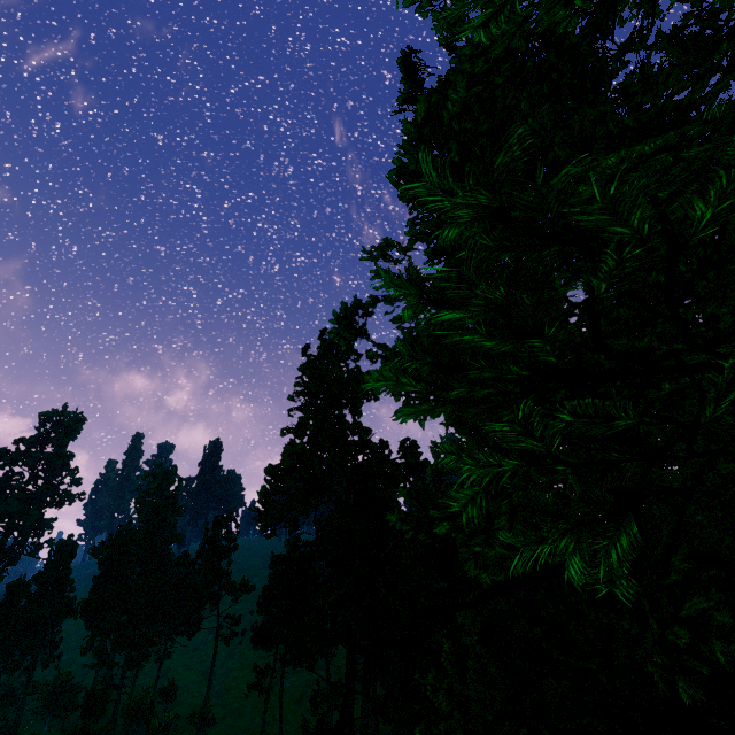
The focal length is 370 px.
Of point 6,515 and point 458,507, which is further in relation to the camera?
point 6,515

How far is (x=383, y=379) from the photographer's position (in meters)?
2.55

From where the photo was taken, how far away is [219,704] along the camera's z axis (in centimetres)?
6219

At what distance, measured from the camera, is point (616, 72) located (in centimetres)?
1183

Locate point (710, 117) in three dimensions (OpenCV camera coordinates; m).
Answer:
(2.40, -1.75, 2.58)

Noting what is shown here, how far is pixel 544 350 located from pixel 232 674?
93.2 metres

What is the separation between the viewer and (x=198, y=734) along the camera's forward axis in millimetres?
54312

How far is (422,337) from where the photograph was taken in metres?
2.90

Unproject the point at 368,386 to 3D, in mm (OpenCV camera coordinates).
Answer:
(4, 132, 2551)

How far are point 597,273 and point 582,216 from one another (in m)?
0.32

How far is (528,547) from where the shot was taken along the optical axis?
1761 mm

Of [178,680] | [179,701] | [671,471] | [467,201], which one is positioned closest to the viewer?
[467,201]

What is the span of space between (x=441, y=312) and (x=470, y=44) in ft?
36.6

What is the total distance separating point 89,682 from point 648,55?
115 metres

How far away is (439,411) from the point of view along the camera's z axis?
2.87 metres

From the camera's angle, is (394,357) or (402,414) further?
(394,357)

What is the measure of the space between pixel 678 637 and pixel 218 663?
97736 mm

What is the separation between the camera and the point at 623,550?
175cm

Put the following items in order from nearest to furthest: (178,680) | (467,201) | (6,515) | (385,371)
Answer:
(467,201), (385,371), (178,680), (6,515)

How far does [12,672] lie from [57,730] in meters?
13.6

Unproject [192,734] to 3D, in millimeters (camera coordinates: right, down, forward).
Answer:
(-25943, 54352, 54438)

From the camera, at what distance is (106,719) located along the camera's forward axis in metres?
60.9

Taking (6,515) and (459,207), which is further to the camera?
(6,515)
